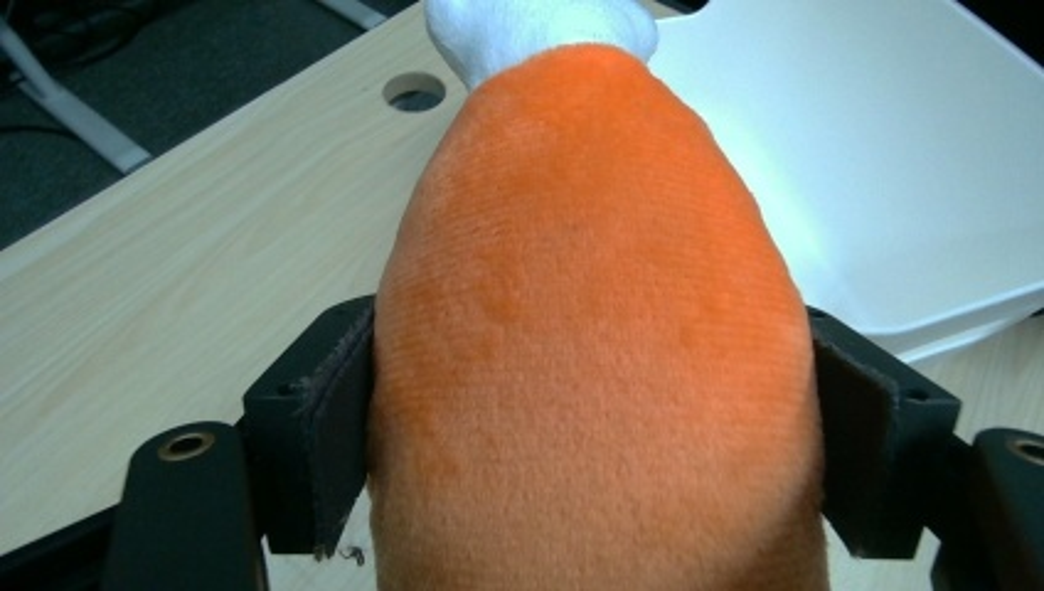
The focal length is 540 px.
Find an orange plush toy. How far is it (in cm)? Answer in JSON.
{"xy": [597, 446], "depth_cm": 6.2}
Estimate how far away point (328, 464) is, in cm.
6.9
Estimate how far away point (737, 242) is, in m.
0.073
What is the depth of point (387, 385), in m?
0.075
